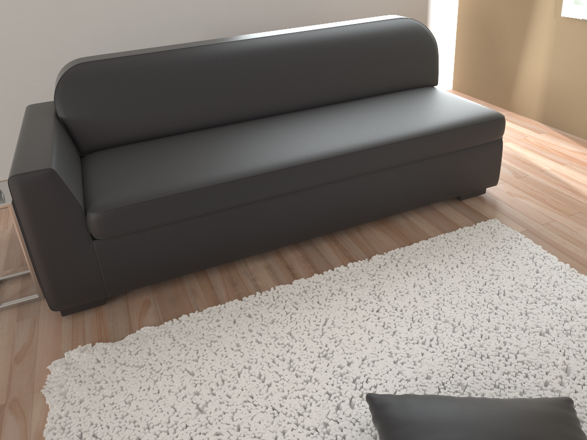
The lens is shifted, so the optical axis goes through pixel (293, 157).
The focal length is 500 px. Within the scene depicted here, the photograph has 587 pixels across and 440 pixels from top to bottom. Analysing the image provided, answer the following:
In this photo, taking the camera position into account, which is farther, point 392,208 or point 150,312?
point 392,208

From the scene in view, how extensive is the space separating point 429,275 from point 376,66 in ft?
4.10

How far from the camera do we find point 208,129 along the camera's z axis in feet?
8.21

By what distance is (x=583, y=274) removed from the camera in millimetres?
2008

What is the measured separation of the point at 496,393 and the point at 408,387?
0.86ft

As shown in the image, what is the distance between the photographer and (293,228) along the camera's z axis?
2.25 m

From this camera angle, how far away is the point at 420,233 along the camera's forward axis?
2.40 meters

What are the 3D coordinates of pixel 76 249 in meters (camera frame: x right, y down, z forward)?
(-0.82, 0.35, 1.90)

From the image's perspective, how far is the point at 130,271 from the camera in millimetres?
2018

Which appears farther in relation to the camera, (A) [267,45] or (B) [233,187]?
(A) [267,45]

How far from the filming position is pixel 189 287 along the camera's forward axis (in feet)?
7.02

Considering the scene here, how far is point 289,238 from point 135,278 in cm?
67

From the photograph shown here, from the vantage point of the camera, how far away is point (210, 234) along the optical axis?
210 centimetres

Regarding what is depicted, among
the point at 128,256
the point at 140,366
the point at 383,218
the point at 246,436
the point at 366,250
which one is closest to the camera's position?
the point at 246,436

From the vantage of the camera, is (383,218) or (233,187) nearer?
(233,187)

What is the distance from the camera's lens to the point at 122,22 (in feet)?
10.4

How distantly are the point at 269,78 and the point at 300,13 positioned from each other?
46.7 inches

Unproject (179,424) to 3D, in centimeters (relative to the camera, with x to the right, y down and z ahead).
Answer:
(-34, 80, 150)

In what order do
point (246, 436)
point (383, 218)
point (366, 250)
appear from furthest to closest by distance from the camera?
point (383, 218) → point (366, 250) → point (246, 436)

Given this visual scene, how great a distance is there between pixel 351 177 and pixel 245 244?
56 centimetres

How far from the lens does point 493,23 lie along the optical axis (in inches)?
149

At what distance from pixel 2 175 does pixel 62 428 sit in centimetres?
218

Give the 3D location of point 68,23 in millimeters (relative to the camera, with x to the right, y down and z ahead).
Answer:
(-1366, -817, 3064)
